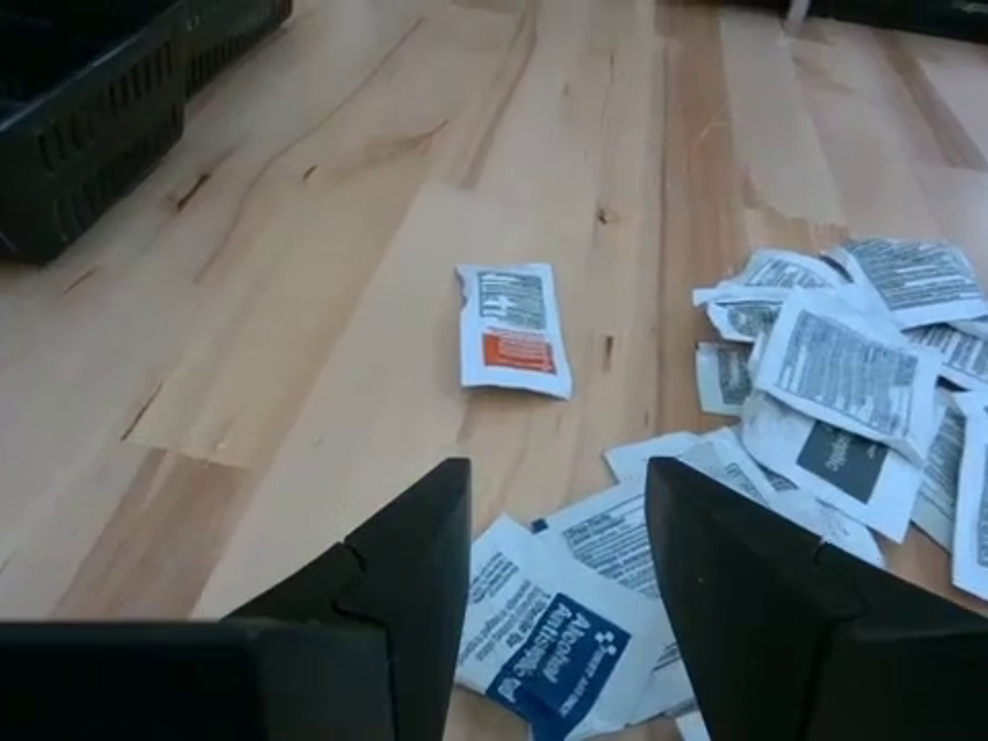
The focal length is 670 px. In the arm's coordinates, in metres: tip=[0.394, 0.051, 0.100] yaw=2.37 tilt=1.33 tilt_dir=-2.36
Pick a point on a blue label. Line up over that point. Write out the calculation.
Blue label: pixel (550, 680)
Spot straight below the gripper: (541, 661)
Offset right in the picture ≈ 0.002 m
Offset up in the picture ≈ -0.004 m
Picture right, in the arm's axes = (cos(yaw), sin(yaw)) = (cos(2.37), sin(2.37)) = (-0.717, 0.697)
Picture up, in the arm's axes = (-sin(yaw), cos(yaw)) = (-0.697, -0.717)
Move = offset right × picture right + offset up × picture up = 0.002 × (-0.717, 0.697) + (-0.004) × (-0.697, -0.717) = (0.001, 0.004) m
Target = tip + move = (0.394, 0.051) + (0.001, 0.004) = (0.395, 0.055) m
Length of the move = √(0.001² + 0.004²) = 0.004 m
Already lined up (within 0.02 m)? 0.004 < 0.02, so yes
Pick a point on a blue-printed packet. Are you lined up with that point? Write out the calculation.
Blue-printed packet: pixel (565, 634)
Spot straight below the gripper: (541, 661)
Offset right in the picture ≈ 0.005 m
Offset up in the picture ≈ 0.005 m
Picture right, in the arm's axes = (cos(yaw), sin(yaw)) = (cos(2.37), sin(2.37)) = (-0.717, 0.697)
Picture up, in the arm's axes = (-sin(yaw), cos(yaw)) = (-0.697, -0.717)
Move = offset right × picture right + offset up × picture up = 0.005 × (-0.717, 0.697) + 0.005 × (-0.697, -0.717) = (-0.007, 0.000) m
Target = tip + move = (0.394, 0.051) + (-0.007, 0.000) = (0.387, 0.051) m
Length of the move = √((-0.007)² + 0.000²) = 0.007 m
Lined up (within 0.02 m)? 0.007 < 0.02, so yes
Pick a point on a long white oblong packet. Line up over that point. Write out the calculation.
Long white oblong packet: pixel (513, 348)
Spot straight below the gripper: (541, 661)
Offset right in the picture ≈ -0.005 m
Offset up in the picture ≈ 0.091 m
Picture right, in the arm's axes = (cos(yaw), sin(yaw)) = (cos(2.37), sin(2.37)) = (-0.717, 0.697)
Picture up, in the arm's axes = (-sin(yaw), cos(yaw)) = (-0.697, -0.717)
Move = offset right × picture right + offset up × picture up = -0.005 × (-0.717, 0.697) + 0.091 × (-0.697, -0.717) = (-0.060, -0.069) m
Target = tip + move = (0.394, 0.051) + (-0.060, -0.069) = (0.334, -0.018) m
Length of the move = √((-0.060)² + (-0.069)²) = 0.091 m
Already lined up (within 0.02 m)? 0.091 ≥ 0.02, so no
